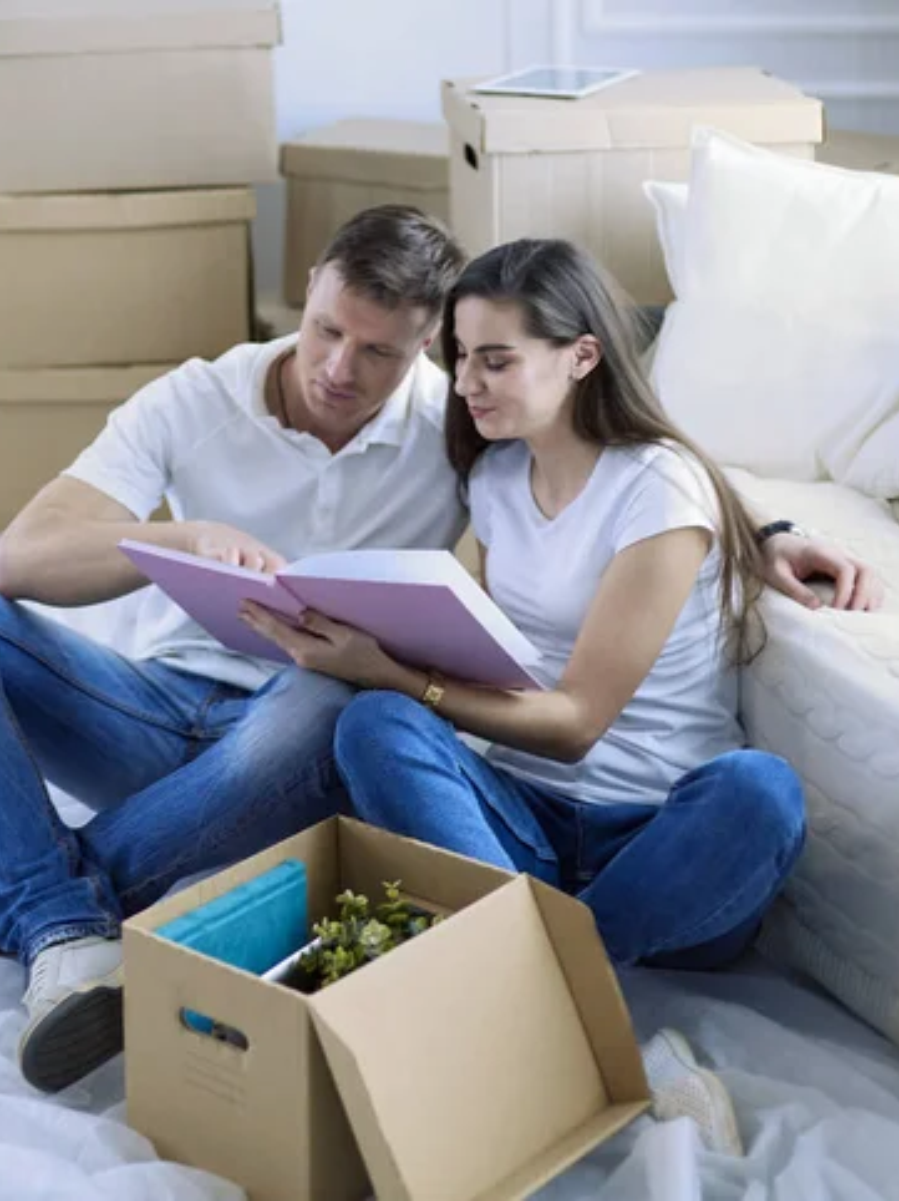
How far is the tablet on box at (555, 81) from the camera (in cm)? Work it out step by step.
Edge pixels: (471, 91), (638, 72)
Actual span: about 23.9 cm
Span in pixels = sqrt((638 - 471)^2 + (91 - 72)^2) = 168 px
Focal length: about 2050 px
Distance from the camera = focal length * actual span / span in pixels = 2050 * 23.9 / 168 = 291.6 cm
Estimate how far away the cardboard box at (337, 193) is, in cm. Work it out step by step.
Edge pixels: (300, 136), (300, 305)
Actual span: about 29.5 cm
Span in pixels = 305 - 136 = 169 px
Distance from the camera = focal length * actual span / span in pixels = 2050 * 29.5 / 169 = 357.8 cm
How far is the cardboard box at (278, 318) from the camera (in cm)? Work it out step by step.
Edge pixels: (254, 312), (301, 312)
Actual span: about 8.1 cm
Span in pixels = 301 - 254 = 47 px
Distance from the camera = focal length * actual span / span in pixels = 2050 * 8.1 / 47 = 353.3 cm
